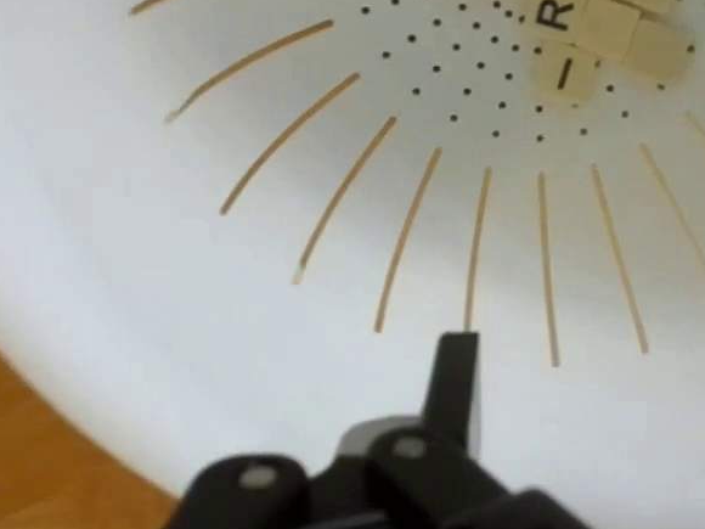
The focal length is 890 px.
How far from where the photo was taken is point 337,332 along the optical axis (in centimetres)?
25.4

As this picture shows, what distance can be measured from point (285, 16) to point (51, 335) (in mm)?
130

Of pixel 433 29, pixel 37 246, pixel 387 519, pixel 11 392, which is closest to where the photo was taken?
pixel 387 519

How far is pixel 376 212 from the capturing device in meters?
0.298

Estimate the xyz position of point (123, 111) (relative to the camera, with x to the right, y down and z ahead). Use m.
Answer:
(-0.052, -0.036, 0.223)

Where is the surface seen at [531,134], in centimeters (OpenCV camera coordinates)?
(6.4, -4.7, 31.3)

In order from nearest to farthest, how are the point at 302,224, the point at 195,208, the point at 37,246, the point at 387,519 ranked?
the point at 387,519 → the point at 37,246 → the point at 195,208 → the point at 302,224

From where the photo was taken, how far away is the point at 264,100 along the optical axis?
28.2 cm

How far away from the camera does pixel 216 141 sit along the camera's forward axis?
25.9 cm

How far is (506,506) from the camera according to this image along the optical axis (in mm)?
98

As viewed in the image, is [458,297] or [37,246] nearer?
[37,246]

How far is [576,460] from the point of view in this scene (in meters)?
0.244

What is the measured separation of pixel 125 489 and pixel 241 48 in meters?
0.267

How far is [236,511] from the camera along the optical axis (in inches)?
4.31

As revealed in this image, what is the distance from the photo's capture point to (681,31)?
289 millimetres

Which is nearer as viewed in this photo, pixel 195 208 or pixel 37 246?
pixel 37 246

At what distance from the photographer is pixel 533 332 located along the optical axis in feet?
0.899

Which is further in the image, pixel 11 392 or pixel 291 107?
pixel 11 392

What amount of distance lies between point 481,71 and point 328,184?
0.068m

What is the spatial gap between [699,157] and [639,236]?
35mm

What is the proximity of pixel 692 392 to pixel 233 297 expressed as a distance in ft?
0.442

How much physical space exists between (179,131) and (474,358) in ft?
0.411

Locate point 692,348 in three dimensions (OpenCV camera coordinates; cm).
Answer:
(10.4, 2.6, 26.2)
